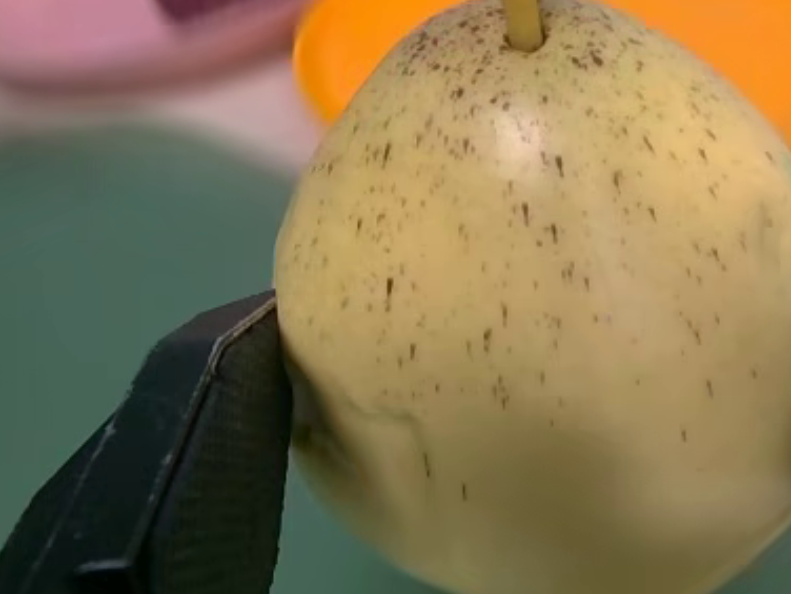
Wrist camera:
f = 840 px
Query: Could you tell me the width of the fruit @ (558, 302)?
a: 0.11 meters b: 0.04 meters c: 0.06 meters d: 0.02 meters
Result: c
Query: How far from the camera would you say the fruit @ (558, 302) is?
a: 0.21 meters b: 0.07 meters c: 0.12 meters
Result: b
